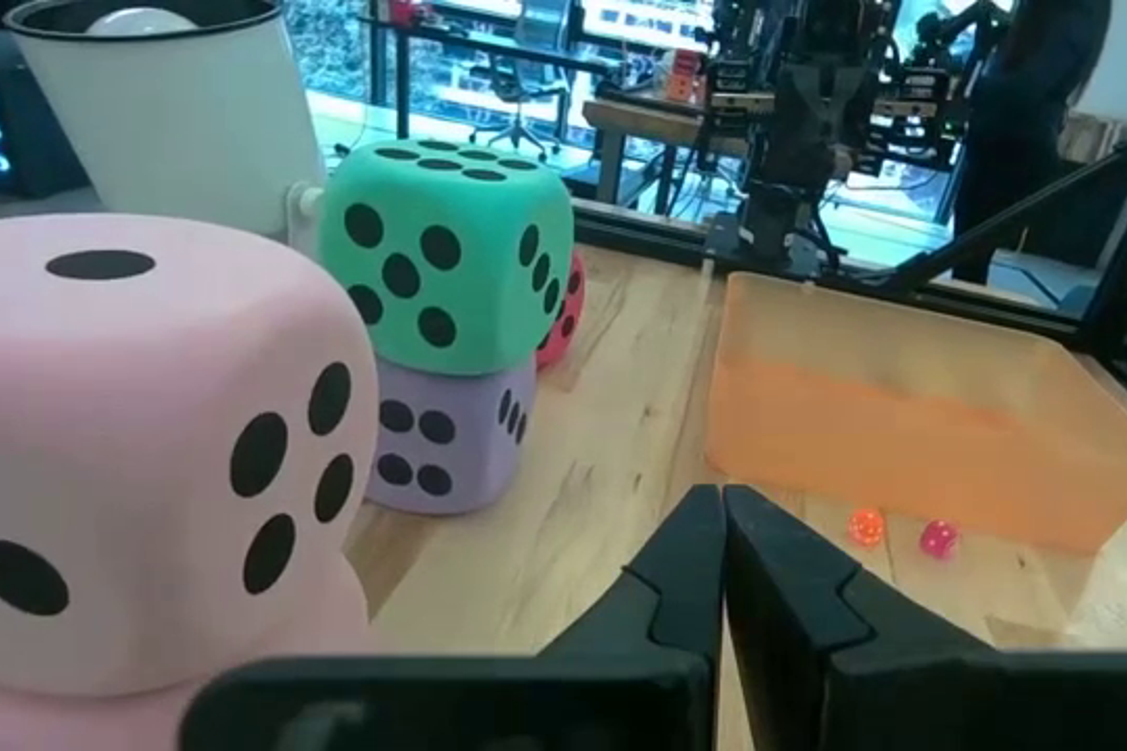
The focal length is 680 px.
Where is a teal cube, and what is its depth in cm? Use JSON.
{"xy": [445, 215], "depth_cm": 24.4}
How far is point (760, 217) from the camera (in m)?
0.706
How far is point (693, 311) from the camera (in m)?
0.614
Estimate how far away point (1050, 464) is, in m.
0.356
